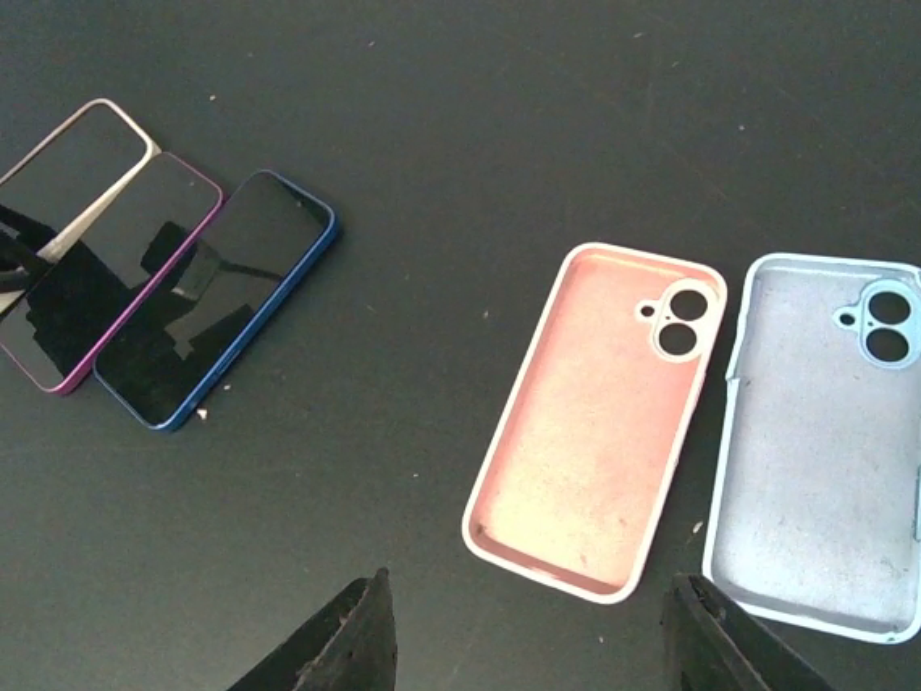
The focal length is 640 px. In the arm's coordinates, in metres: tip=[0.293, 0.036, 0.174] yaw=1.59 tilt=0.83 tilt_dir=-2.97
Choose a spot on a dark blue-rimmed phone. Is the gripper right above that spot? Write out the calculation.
Dark blue-rimmed phone: pixel (270, 230)
Where the gripper would land: (598, 622)
Gap right in the picture: about -0.166 m
Gap up in the picture: about 0.200 m
Picture right, in the arm's axes = (cos(yaw), sin(yaw)) = (cos(1.59), sin(1.59)) = (-0.019, 1.000)
Picture up, in the arm's axes = (-sin(yaw), cos(yaw)) = (-1.000, -0.019)
Move = gap right * picture right + gap up * picture up = -0.166 * (-0.019, 1.000) + 0.200 * (-1.000, -0.019) = (-0.197, -0.170) m
Goal = tip + move = (0.293, 0.036) + (-0.197, -0.170) = (0.096, -0.134) m
Length of the move = sqrt((-0.197)^2 + (-0.170)^2) = 0.260 m
Lined up (within 0.02 m)? 0.260 >= 0.02, so no
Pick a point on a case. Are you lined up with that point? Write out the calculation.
Case: pixel (816, 544)
Where the gripper would land: (598, 622)
Gap right in the picture: about 0.085 m
Gap up in the picture: about 0.026 m
Picture right, in the arm's axes = (cos(yaw), sin(yaw)) = (cos(1.59), sin(1.59)) = (-0.019, 1.000)
Picture up, in the arm's axes = (-sin(yaw), cos(yaw)) = (-1.000, -0.019)
Move = gap right * picture right + gap up * picture up = 0.085 * (-0.019, 1.000) + 0.026 * (-1.000, -0.019) = (-0.028, 0.085) m
Goal = tip + move = (0.293, 0.036) + (-0.028, 0.085) = (0.265, 0.121) m
Length of the move = sqrt((-0.028)^2 + 0.085^2) = 0.089 m
Lined up (within 0.02 m)? 0.089 >= 0.02, so no
